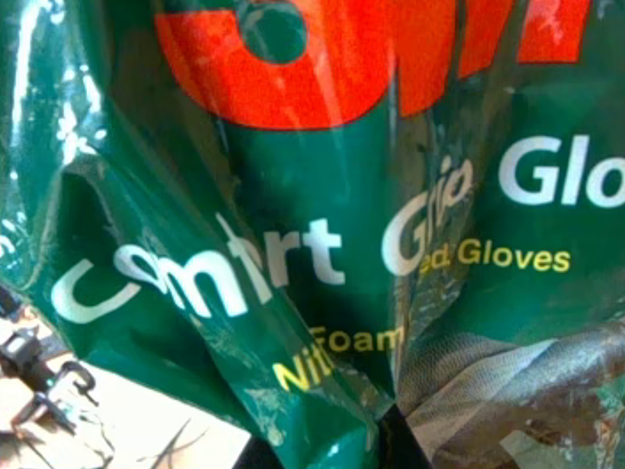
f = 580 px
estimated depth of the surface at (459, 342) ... 10.1 centimetres
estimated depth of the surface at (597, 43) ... 7.4 centimetres
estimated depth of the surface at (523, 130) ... 8.1 centimetres
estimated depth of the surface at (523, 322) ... 9.8 centimetres
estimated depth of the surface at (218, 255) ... 7.3 centimetres
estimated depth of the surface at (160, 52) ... 6.8 centimetres
